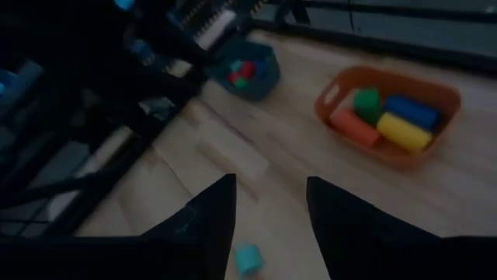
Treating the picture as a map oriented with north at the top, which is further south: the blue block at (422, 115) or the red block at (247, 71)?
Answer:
the blue block
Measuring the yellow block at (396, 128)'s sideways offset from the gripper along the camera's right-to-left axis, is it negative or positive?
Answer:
negative
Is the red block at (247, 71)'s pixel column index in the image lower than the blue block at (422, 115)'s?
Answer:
yes
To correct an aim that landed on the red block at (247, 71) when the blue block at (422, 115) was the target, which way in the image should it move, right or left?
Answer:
right
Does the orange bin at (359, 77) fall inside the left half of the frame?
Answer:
no
